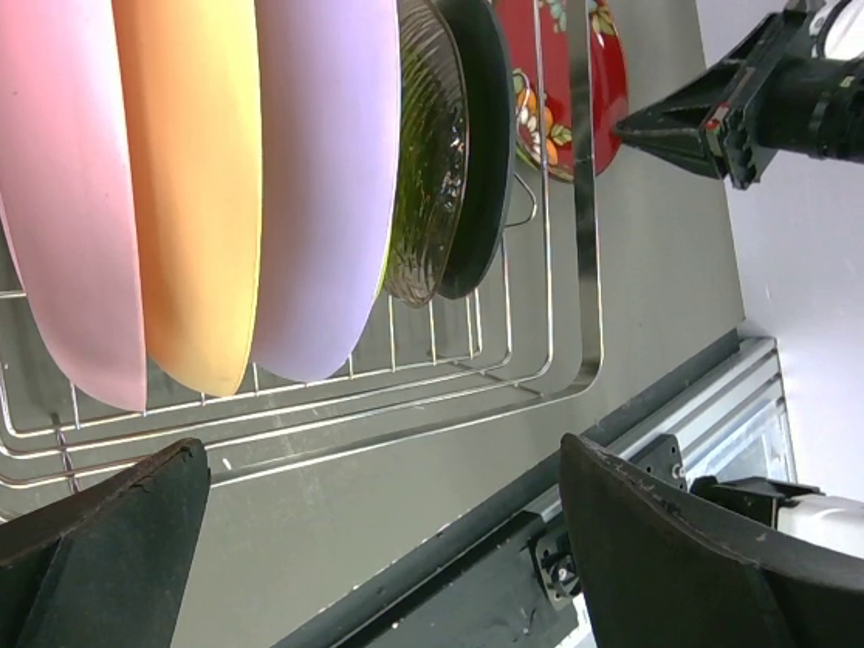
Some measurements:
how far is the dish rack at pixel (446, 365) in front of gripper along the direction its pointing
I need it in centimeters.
19.9 cm
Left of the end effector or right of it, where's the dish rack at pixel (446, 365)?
right
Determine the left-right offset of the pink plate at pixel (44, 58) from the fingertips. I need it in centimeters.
left by 6.6 cm
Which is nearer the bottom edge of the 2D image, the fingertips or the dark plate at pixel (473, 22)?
the fingertips
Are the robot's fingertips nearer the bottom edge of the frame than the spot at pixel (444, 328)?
yes
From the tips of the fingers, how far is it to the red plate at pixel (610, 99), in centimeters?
44.9 cm
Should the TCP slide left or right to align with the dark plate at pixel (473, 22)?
right
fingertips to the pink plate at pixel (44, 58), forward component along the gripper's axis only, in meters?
0.039 m
